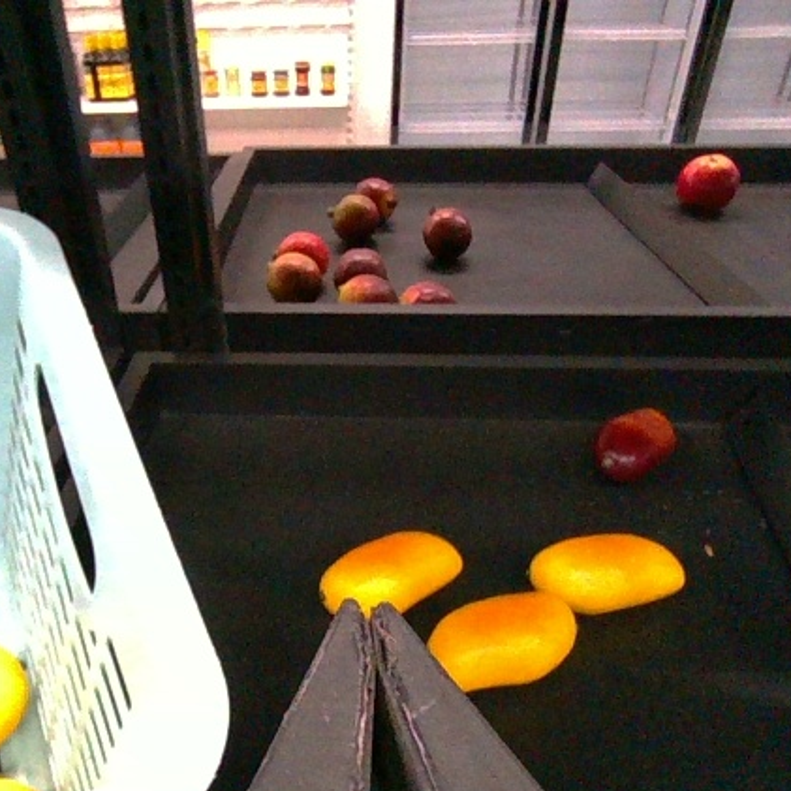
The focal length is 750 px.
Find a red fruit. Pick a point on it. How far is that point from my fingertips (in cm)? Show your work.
Where the fingertips would meet: at (363, 627), depth: about 10.0 cm
Red fruit: at (637, 442), depth: about 73.8 cm
Ahead = object depth - fingertip depth = 73.8 - 10.0 = 63.8 cm
Right of the fingertips: about 32.2 cm
Down from the fingertips: about -3.9 cm
Total distance = sqrt(ahead^2 + right^2 + down^2) = sqrt(63.8^2 + 32.2^2 + (-3.9)^2) = 71.6 cm
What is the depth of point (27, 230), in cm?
32.9
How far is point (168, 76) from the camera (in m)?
0.690
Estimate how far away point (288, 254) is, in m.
1.041
